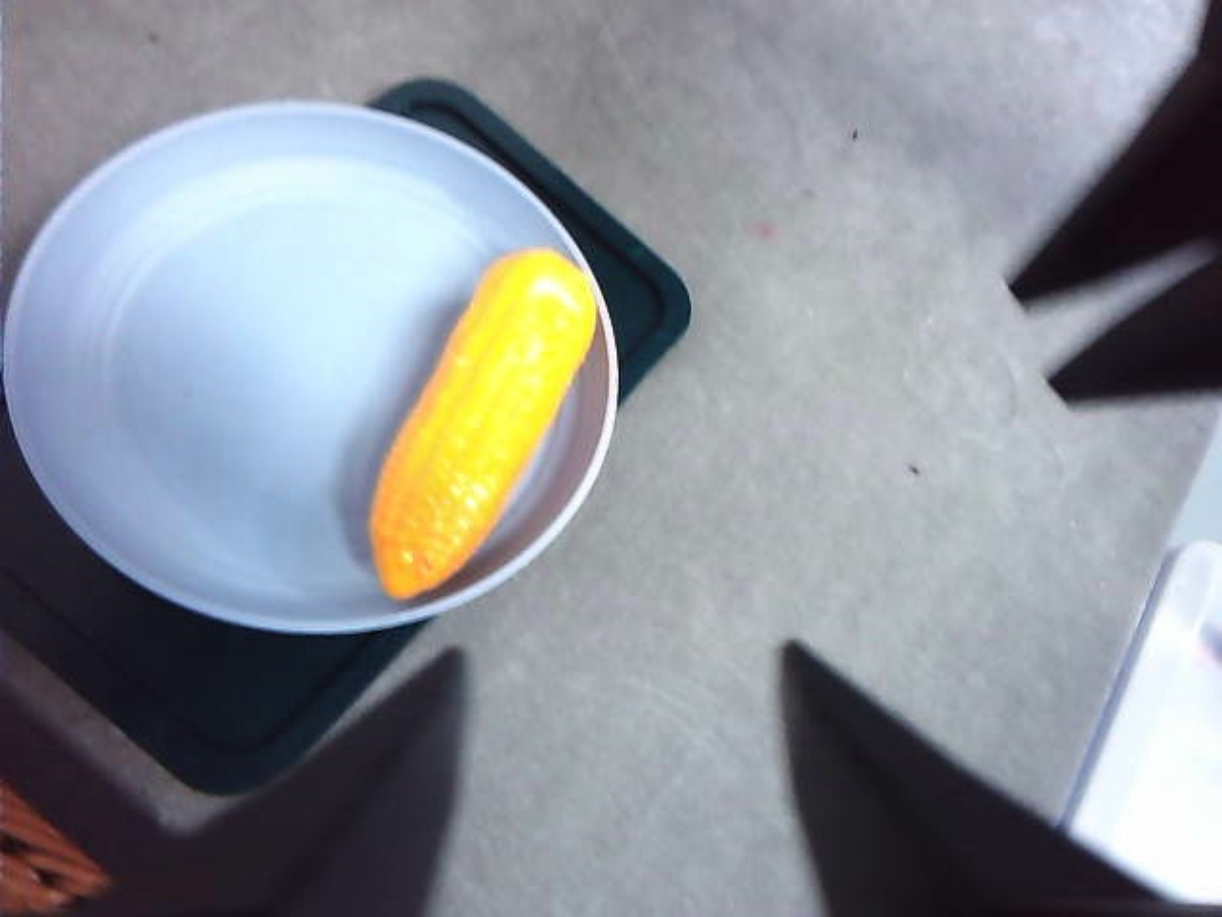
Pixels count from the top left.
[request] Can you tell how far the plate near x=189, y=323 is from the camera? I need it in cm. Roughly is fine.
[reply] It's roughly 32 centimetres from the lens.
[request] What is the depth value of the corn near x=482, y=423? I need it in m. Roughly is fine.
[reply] 0.29 metres from the camera.
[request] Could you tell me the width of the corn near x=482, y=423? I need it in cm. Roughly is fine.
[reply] The corn near x=482, y=423: about 4 centimetres.
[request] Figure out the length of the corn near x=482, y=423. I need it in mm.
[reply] Roughly 132 millimetres at its longest.
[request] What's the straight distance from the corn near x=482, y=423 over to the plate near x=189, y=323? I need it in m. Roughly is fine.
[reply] Roughly 0.12 metres.
